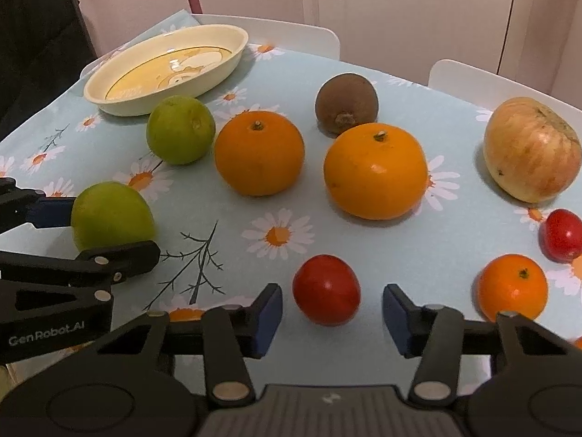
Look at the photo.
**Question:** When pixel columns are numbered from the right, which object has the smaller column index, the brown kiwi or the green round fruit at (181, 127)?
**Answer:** the brown kiwi

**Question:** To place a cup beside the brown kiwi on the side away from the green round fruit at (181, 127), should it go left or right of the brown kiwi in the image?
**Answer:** right

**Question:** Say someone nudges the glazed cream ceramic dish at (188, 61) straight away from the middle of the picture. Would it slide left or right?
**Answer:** left

